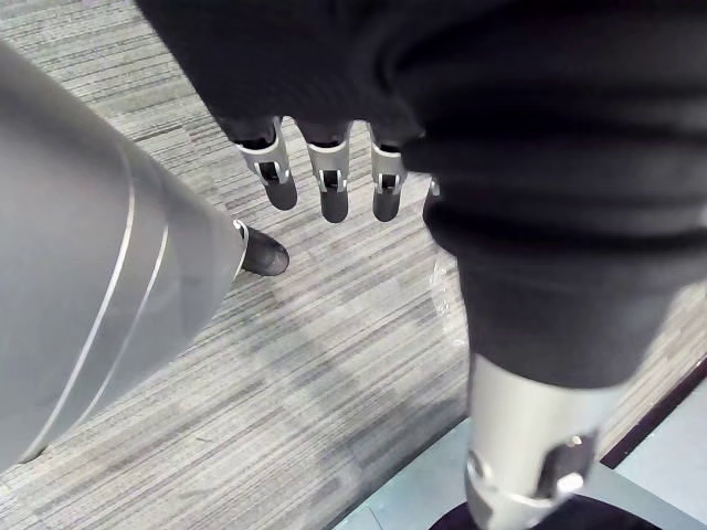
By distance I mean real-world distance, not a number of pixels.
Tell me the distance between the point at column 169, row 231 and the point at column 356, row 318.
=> 0.485 meters
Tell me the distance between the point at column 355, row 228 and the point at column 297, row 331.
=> 0.210 meters
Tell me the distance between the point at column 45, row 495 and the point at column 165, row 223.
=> 0.597 meters
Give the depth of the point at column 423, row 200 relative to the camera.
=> 0.640 meters
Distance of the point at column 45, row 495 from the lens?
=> 0.474 meters
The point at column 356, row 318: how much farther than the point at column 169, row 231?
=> 0.469 meters
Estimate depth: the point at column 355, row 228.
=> 0.596 meters
